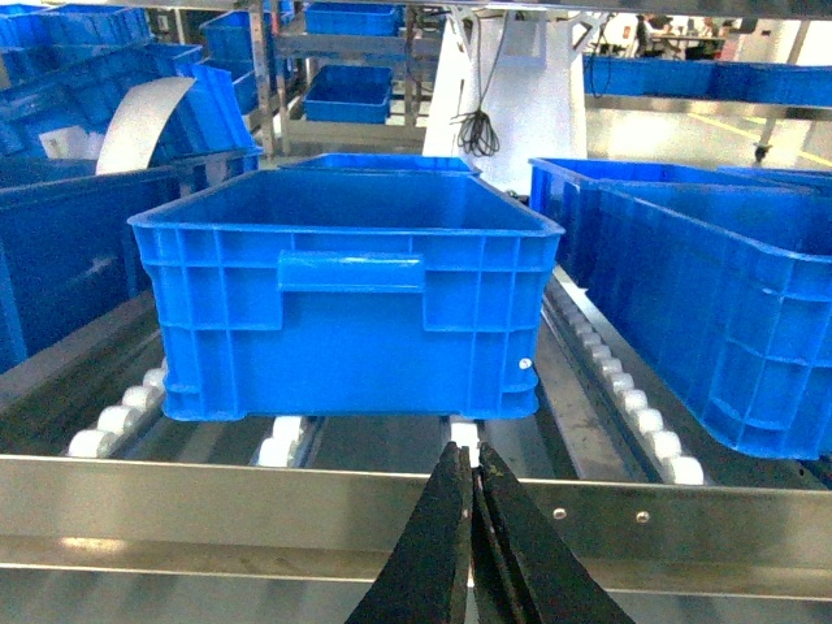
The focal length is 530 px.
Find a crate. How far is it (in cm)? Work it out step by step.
Position in the image: (365, 293)
Endpoints: (155, 294), (541, 293)
Size in pixels = √((541 − 155)² + (294 − 293)²) = 386 px
Actual size ≈ 29.2 cm
Depth = focal length × actual size / size in pixels = 530 × 29.2 / 386 = 40.1 cm
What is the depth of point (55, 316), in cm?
53.1
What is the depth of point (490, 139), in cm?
155.5
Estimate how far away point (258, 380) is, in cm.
42.1
